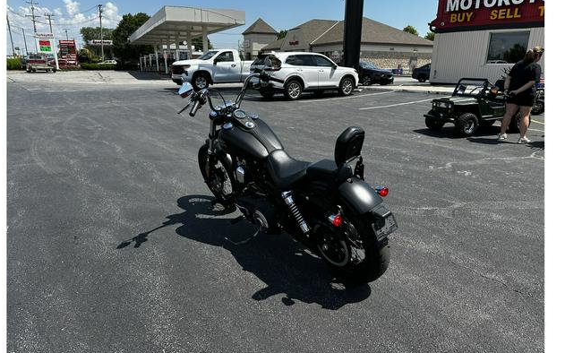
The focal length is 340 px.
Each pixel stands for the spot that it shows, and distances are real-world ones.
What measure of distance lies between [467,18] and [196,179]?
67.2ft

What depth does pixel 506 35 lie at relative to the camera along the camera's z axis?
725 inches

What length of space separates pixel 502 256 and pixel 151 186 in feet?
13.9

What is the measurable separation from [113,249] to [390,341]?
258 centimetres

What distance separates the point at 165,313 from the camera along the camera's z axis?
2447 millimetres

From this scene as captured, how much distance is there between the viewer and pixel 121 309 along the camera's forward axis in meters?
2.47

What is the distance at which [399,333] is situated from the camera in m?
2.28

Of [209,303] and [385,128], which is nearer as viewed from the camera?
[209,303]

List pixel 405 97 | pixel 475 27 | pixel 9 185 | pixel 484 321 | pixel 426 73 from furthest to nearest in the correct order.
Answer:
1. pixel 426 73
2. pixel 475 27
3. pixel 405 97
4. pixel 9 185
5. pixel 484 321

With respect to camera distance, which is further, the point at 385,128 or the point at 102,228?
the point at 385,128

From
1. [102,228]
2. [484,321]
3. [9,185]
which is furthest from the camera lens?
[9,185]

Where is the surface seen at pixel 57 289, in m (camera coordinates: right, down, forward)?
(-1.79, 0.90, 2.67)

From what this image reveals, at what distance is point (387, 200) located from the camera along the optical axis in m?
4.33

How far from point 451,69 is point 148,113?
1805 cm

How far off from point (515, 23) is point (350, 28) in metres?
8.53

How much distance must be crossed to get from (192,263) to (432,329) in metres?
1.97

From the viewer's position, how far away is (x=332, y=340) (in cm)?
221

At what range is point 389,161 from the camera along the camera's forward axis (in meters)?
5.99

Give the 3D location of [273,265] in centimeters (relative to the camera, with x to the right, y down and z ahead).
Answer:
(-8, 79, 302)

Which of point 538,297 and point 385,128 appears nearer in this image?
point 538,297

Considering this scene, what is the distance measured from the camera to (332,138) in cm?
773

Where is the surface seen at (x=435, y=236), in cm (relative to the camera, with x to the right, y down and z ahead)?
(155, 61, 348)

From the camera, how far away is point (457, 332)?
2.29m
